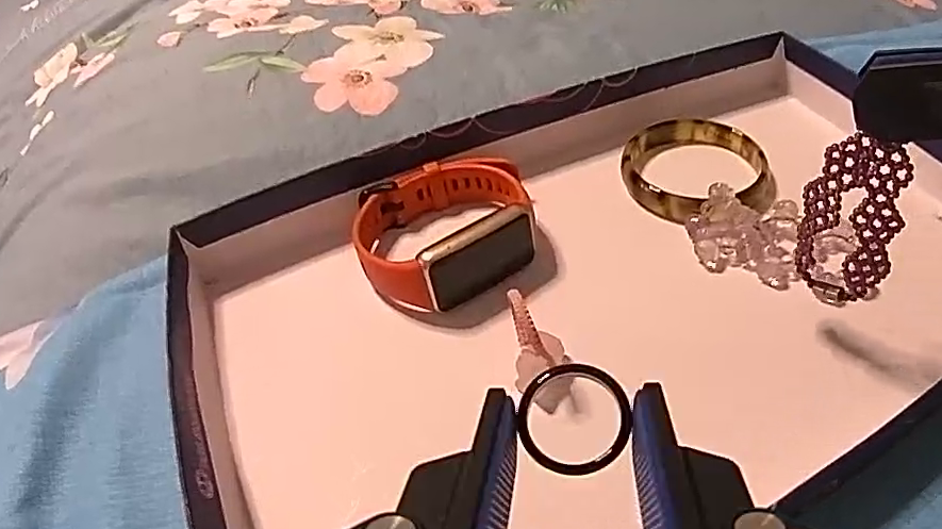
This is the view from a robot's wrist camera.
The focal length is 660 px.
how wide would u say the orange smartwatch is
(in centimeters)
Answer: 6.2
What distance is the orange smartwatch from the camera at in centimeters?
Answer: 21.5
